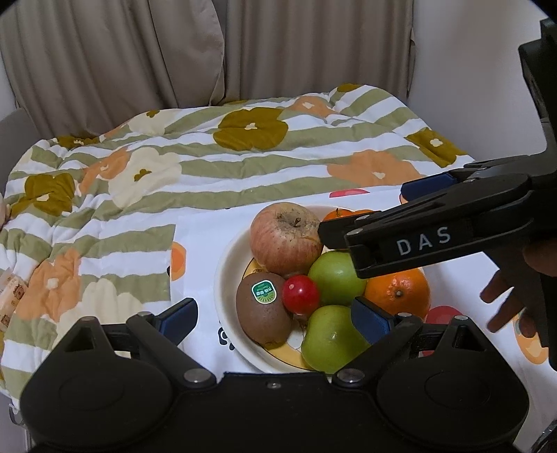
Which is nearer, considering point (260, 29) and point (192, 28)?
point (192, 28)

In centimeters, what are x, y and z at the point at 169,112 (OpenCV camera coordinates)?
(-46.2, -56.7, 97.1)

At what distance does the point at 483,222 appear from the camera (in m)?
0.067

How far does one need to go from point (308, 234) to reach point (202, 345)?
0.447ft

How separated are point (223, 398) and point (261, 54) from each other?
130.0 cm

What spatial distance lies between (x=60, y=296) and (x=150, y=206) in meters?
0.341

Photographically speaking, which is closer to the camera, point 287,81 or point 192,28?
point 192,28

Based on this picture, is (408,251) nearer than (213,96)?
Yes

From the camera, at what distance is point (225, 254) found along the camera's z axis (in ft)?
0.807

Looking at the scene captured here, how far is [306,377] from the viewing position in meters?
0.061

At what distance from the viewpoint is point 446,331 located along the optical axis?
77 millimetres

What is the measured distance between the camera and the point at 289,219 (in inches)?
9.06

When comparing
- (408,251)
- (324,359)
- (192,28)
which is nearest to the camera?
(408,251)

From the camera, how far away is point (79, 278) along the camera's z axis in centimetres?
49.5

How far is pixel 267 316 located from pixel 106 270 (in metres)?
0.503

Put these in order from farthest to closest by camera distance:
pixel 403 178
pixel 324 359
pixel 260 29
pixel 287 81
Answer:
pixel 287 81, pixel 260 29, pixel 403 178, pixel 324 359

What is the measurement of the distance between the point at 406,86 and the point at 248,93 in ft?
2.932

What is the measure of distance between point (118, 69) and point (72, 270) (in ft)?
3.066

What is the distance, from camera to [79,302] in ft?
1.479

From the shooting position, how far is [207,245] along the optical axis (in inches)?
11.81

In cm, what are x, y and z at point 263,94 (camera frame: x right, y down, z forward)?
(-5.6, -72.6, 114.4)

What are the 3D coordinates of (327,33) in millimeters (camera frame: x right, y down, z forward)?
(257, -1017, 948)

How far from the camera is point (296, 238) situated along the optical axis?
217 millimetres
